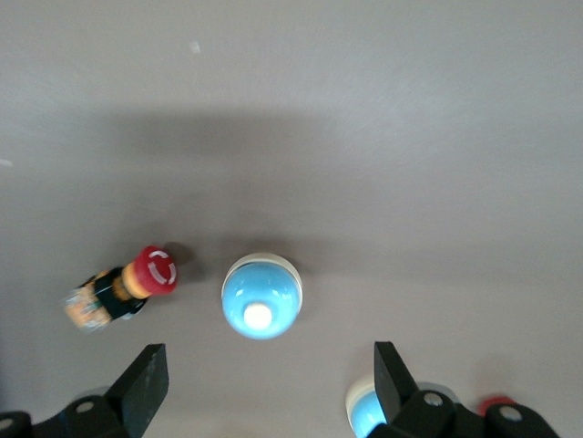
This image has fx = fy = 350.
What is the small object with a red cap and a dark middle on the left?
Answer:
A small bottle
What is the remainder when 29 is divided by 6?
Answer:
5
Teleop check — nudging the hand 0.051 metres forward, would it still be short of the bell at pixel x=260, y=297? Yes or no?
Answer:
yes
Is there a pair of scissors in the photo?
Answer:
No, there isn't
L/R offset to the bell at pixel x=260, y=297 from the tips, in meters? Digits only. Positive means right.
Answer:
-0.013
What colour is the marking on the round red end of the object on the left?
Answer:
White
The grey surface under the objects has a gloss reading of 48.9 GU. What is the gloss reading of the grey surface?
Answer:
The grey surface has a gloss reading of 48.9 GU.
